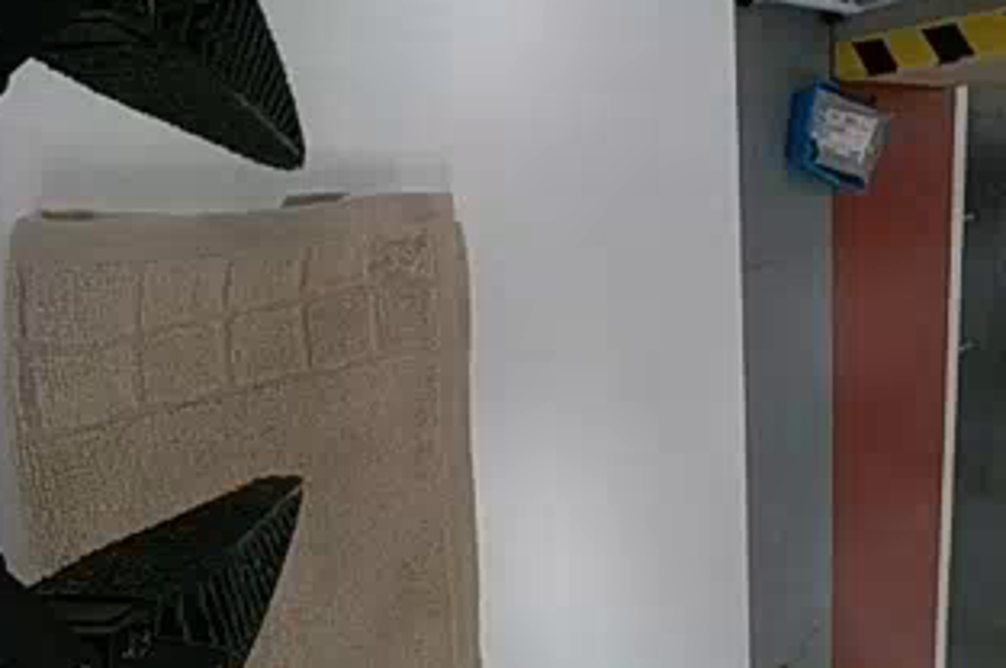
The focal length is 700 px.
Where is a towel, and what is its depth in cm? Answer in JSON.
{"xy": [371, 422], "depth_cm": 30.6}
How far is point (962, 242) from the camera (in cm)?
267.8
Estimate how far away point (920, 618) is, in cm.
275.4
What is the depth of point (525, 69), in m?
0.341
